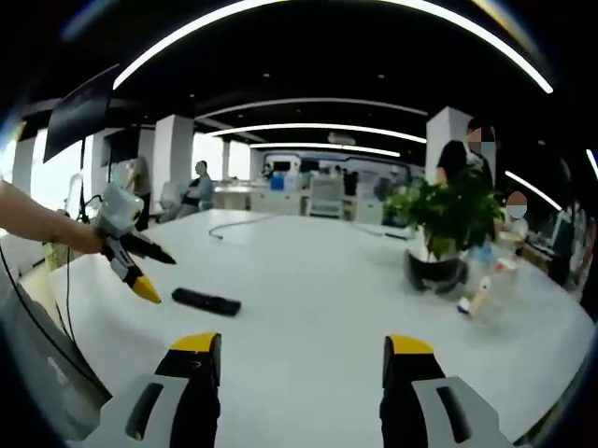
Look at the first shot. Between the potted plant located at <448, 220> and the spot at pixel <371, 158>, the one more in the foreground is the potted plant located at <448, 220>.
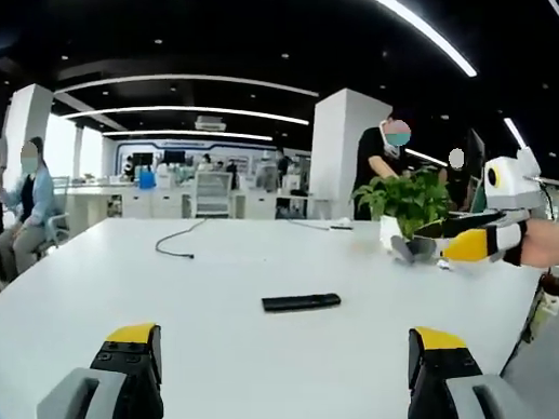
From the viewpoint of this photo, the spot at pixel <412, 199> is 0.664 metres away.
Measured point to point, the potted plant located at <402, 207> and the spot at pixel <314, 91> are 3.471 metres apart.
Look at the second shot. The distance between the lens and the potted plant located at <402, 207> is 0.699 metres.
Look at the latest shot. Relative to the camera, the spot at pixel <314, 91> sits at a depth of 3.512 metres.
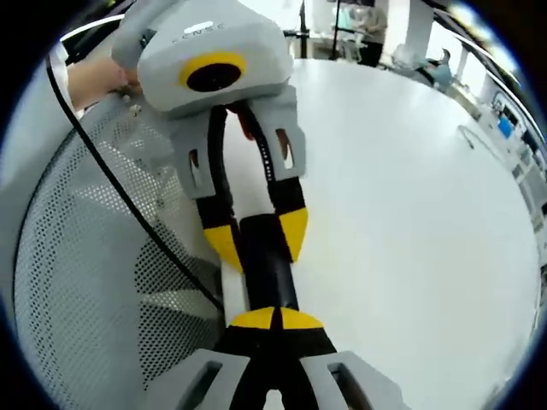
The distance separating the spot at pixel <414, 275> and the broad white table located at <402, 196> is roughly 0.094 metres.
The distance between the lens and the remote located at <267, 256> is 0.140 metres.
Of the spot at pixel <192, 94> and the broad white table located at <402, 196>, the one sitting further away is the broad white table located at <402, 196>.
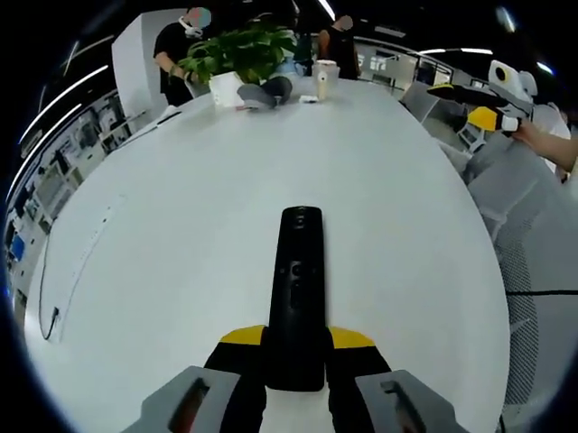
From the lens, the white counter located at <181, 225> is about 0.185 metres away.
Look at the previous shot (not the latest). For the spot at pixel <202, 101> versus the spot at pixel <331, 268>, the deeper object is the spot at pixel <331, 268>.
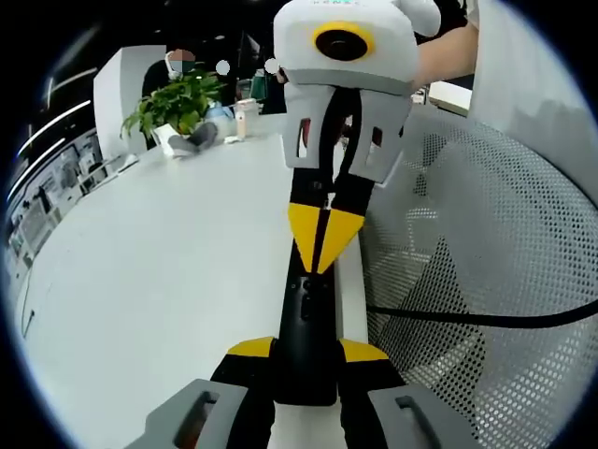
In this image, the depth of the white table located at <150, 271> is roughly 0.166 metres.
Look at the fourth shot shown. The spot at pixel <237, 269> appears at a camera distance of 0.154 metres.
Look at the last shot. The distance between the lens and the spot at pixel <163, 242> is 0.201 metres.
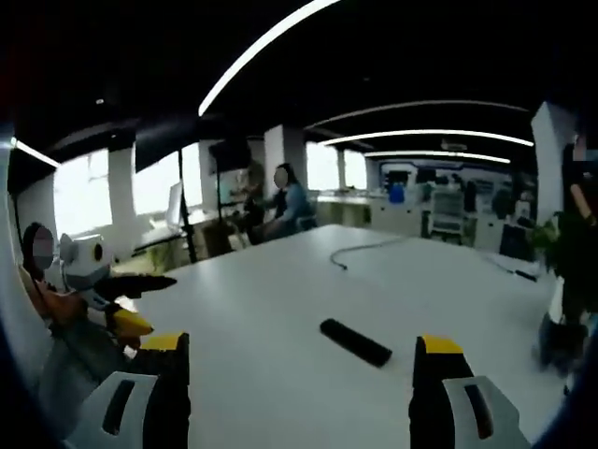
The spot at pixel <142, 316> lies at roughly 0.369 metres from the camera.
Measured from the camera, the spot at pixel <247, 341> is 0.337 metres away.
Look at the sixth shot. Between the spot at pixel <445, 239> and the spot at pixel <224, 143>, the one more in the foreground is the spot at pixel <224, 143>.
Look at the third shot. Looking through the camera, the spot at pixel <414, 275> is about 0.136 metres away.
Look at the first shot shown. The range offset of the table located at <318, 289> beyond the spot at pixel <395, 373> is 0.359 metres.
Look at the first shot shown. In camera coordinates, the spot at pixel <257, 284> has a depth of 0.431 metres.
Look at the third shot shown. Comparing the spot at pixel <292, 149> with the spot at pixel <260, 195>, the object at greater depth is the spot at pixel <260, 195>.
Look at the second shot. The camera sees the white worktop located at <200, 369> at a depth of 0.217 metres.
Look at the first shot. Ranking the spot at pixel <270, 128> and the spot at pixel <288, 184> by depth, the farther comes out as the spot at pixel <270, 128>.
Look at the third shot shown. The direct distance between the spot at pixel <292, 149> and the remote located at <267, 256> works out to 0.082 metres.
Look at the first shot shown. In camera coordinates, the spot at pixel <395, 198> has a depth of 0.573 metres.
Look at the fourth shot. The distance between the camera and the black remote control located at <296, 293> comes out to 0.116 metres.
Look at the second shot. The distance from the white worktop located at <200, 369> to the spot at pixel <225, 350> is 0.051 metres.
